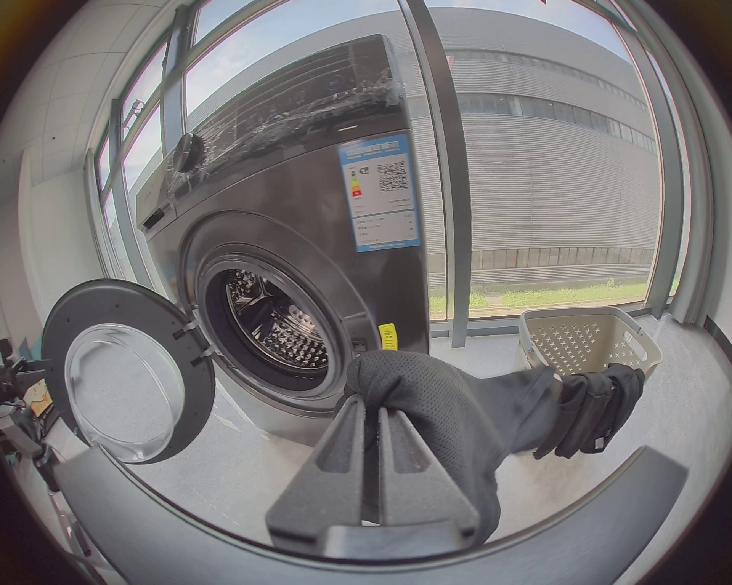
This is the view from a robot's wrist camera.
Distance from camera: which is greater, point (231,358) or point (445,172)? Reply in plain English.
From the camera's viewpoint, the farther of point (231,358) and point (445,172) is point (445,172).

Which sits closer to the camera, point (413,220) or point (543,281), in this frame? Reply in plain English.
Of point (543,281) and point (413,220), the one nearer the lens is point (413,220).

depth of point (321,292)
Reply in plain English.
In this image, the depth of point (321,292) is roughly 25.9 cm.

